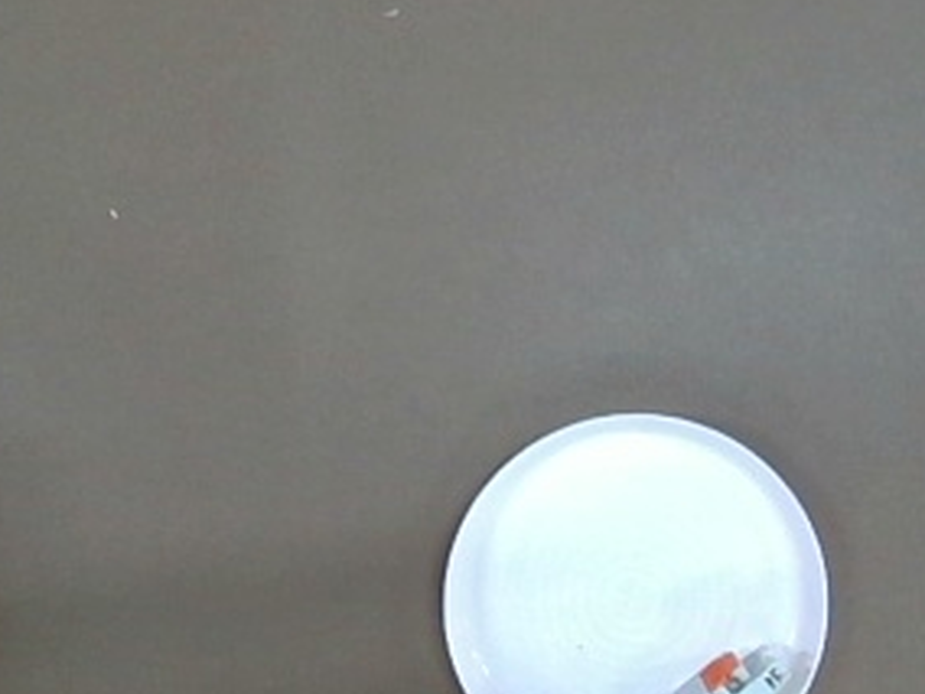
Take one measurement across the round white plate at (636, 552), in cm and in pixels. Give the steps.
Real size ≈ 18.3 cm
Edge pixels: (444, 604), (825, 604)
Size in pixels = 825 - 444 = 381 px
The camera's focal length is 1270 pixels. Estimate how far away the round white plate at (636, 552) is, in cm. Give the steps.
Distance from the camera = focal length · real size / size in pixels = 1270 · 18.3 / 381 = 61.0 cm
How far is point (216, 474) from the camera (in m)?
0.621
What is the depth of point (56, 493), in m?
0.623
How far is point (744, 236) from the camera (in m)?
0.608
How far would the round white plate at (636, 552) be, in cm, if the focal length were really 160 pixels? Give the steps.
Distance from the camera = focal length · real size / size in pixels = 160 · 18.3 / 381 = 7.7 cm
